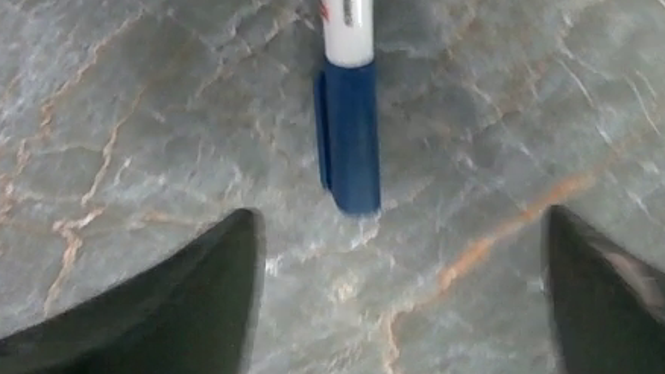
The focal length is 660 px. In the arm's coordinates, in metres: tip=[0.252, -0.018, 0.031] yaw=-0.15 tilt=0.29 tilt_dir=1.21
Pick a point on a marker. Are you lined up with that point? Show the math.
Marker: pixel (352, 171)
Spot straight below the gripper: (396, 169)
Error right in the picture ≈ -0.010 m
Error up in the picture ≈ 0.008 m
Picture right, in the arm's axes = (cos(yaw), sin(yaw)) = (cos(-0.15), sin(-0.15)) = (0.989, -0.149)
Picture up, in the arm's axes = (-sin(yaw), cos(yaw)) = (0.149, 0.989)
Move = error right × picture right + error up × picture up = -0.010 × (0.989, -0.149) + 0.008 × (0.149, 0.989) = (-0.009, 0.009) m
Target = tip + move = (0.252, -0.018) + (-0.009, 0.009) = (0.243, -0.009) m
Distance to move = √((-0.009)² + 0.009²) = 0.013 m
Lined up (within 0.02 m)? 0.013 < 0.02, so yes
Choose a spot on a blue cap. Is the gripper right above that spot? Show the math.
Blue cap: pixel (343, 84)
Spot straight below the gripper: (396, 169)
Error right in the picture ≈ -0.011 m
Error up in the picture ≈ 0.031 m
Picture right, in the arm's axes = (cos(yaw), sin(yaw)) = (cos(-0.15), sin(-0.15)) = (0.989, -0.149)
Picture up, in the arm's axes = (-sin(yaw), cos(yaw)) = (0.149, 0.989)
Move = error right × picture right + error up × picture up = -0.011 × (0.989, -0.149) + 0.031 × (0.149, 0.989) = (-0.006, 0.032) m
Target = tip + move = (0.252, -0.018) + (-0.006, 0.032) = (0.246, 0.014) m
Distance to move = √((-0.006)² + 0.032²) = 0.033 m
Lined up (within 0.02 m)? 0.033 ≥ 0.02, so no
